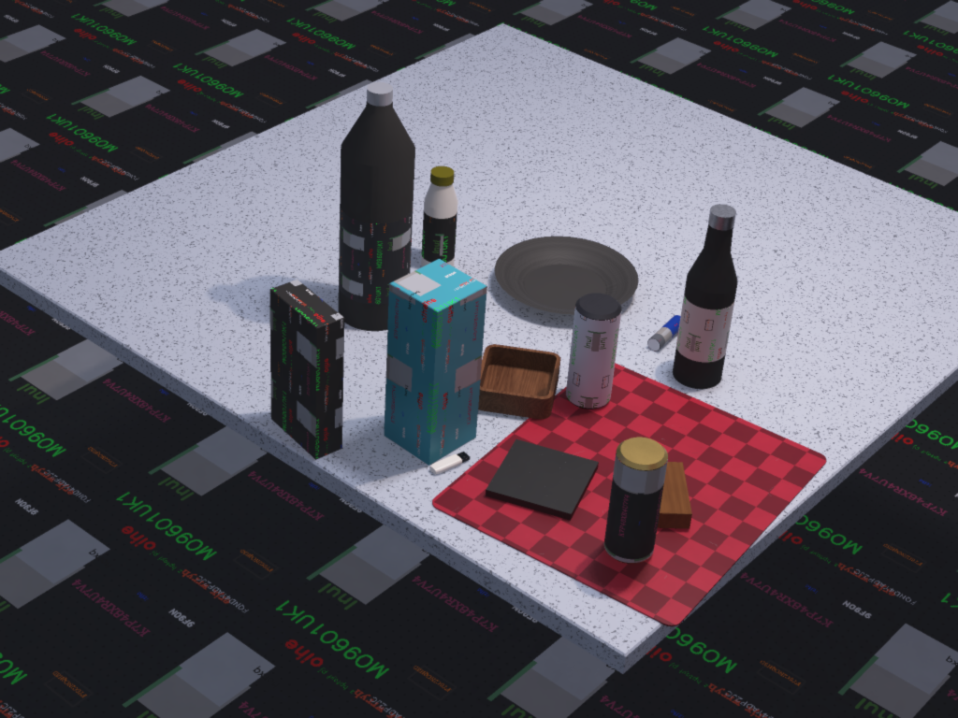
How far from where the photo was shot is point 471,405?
2.01 meters

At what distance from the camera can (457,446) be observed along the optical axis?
2.02 meters

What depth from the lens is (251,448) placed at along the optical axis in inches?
126.27

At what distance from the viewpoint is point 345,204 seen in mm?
2122

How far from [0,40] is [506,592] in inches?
120.85

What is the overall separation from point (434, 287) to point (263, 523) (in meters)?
1.23

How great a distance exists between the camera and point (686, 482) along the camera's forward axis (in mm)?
1962

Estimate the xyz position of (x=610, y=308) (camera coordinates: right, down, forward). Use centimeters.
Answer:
(14.9, -5.8, 203.2)

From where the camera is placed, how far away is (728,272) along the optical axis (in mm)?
2065

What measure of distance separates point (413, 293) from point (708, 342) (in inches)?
15.75

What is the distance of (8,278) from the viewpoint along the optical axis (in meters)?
2.27

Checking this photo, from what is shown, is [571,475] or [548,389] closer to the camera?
[571,475]

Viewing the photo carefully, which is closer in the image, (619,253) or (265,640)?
(619,253)

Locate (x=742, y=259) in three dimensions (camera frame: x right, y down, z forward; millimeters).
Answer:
(353, -133, 2394)

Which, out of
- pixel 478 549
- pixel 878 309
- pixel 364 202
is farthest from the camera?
pixel 878 309

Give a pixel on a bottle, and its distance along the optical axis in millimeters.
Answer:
[707,306], 2078 millimeters

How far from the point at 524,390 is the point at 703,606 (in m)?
0.96

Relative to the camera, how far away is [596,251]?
92.73 inches
